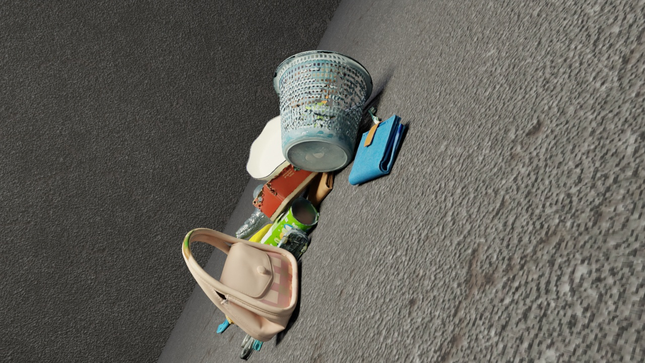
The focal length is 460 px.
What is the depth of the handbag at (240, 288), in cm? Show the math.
Endpoints: (182, 254), (299, 286)
Physical size: about 22.7 cm
Size in pixels = sqrt((299 - 182)^2 + (286 - 254)^2) = 121 px
Distance = focal length * physical size / size in pixels = 460 * 22.7 / 121 = 86.3 cm
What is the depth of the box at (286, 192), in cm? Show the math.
Endpoints: (317, 172), (271, 220)
Physical size: about 15.2 cm
Size in pixels = sqrt((317 - 271)^2 + (220 - 172)^2) = 66 px
Distance = focal length * physical size / size in pixels = 460 * 15.2 / 66 = 105.9 cm
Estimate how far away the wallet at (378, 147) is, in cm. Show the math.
Endpoints: (399, 116), (350, 184)
Physical size: about 14.5 cm
Size in pixels = sqrt((399 - 350)^2 + (184 - 116)^2) = 84 px
Distance = focal length * physical size / size in pixels = 460 * 14.5 / 84 = 79.4 cm
